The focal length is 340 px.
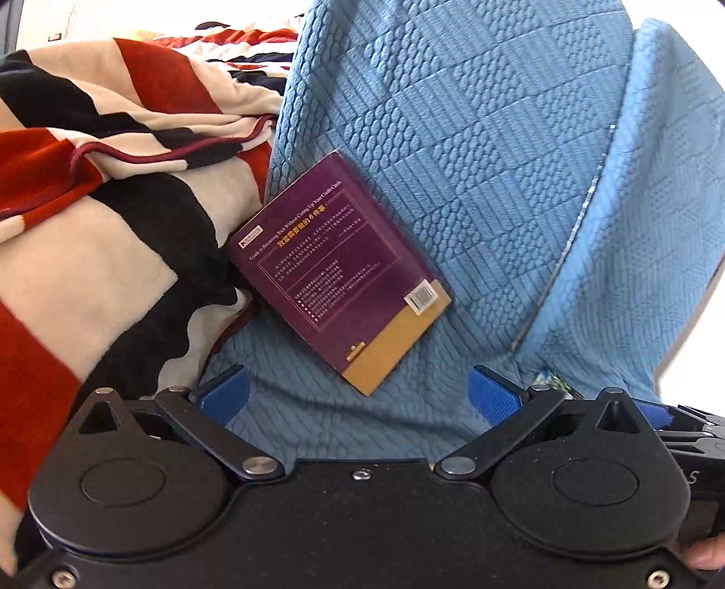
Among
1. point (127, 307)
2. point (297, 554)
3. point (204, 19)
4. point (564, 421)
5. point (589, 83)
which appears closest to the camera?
point (297, 554)

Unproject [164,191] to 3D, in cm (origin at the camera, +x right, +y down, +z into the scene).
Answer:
(-17.7, -8.7, 25.9)

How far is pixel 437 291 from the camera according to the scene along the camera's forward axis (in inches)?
15.57

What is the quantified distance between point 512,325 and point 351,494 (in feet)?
1.373

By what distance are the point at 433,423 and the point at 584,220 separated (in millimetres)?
305

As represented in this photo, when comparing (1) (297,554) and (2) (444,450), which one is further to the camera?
(2) (444,450)

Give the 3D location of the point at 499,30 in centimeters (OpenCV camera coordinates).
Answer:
(14.7, -27.3, 25.7)

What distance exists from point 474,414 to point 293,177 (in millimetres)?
333

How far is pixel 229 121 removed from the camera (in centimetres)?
39.5

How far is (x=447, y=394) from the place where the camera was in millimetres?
369

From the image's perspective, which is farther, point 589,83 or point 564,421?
point 589,83

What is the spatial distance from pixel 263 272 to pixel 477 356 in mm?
291

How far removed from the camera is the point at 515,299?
40.6 cm

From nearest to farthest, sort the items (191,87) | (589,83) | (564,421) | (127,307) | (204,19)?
(564,421) → (127,307) → (589,83) → (191,87) → (204,19)

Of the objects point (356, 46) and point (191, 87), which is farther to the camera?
point (191, 87)

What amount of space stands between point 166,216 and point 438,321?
1.073 ft

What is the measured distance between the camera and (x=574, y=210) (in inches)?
13.61

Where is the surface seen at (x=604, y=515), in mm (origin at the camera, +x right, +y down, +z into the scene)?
(44, 41, 38)

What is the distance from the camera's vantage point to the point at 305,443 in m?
0.283

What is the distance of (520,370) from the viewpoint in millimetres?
431

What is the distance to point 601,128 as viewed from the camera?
0.290 m

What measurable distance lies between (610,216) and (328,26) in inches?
15.45

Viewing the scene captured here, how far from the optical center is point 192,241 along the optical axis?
0.271 meters
